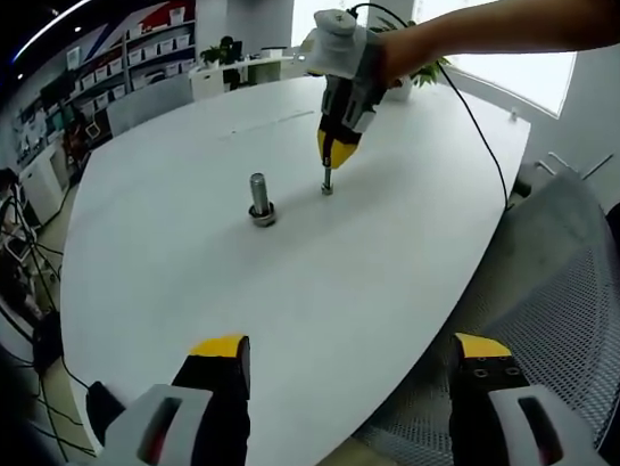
Q: Which one is closer to the lens, the point at [306, 411] or the large upright bolt seen at [259, 201], in this image?
A: the point at [306, 411]
Q: Compared with the point at [429, 432], is the small upright bolt seen at [325, 186] closer to the camera? Write 1 for yes and 0 for no.
A: 0
Q: Please compute the straight-line distance between the large upright bolt seen at [259, 201] and the small upright bolt seen at [325, 186]. No need to be exact.
A: 112 millimetres
Q: From the viewpoint of this shot, is the point at [482, 168] under 200 millimetres away? Write 1 for yes and 0 for no.
A: 0
